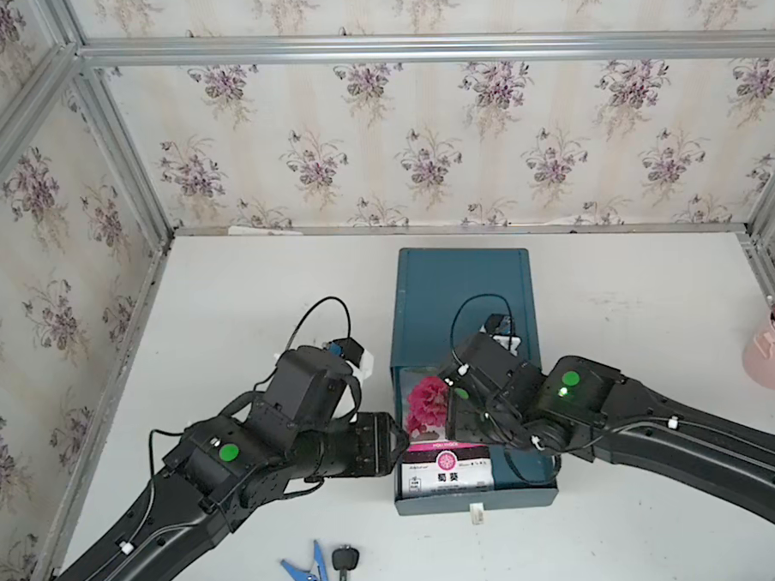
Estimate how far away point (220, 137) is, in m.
1.097
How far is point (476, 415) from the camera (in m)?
0.607
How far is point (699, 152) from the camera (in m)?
1.158
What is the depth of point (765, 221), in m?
1.236
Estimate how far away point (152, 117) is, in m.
1.067
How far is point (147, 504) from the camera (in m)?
0.472
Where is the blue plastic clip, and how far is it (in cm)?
(316, 578), 80.1 cm
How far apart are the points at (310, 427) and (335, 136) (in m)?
0.671
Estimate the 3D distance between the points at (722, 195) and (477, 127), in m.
0.515
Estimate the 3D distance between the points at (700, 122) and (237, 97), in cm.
80.2
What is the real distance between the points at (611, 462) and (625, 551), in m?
0.390
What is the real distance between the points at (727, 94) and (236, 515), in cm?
100.0
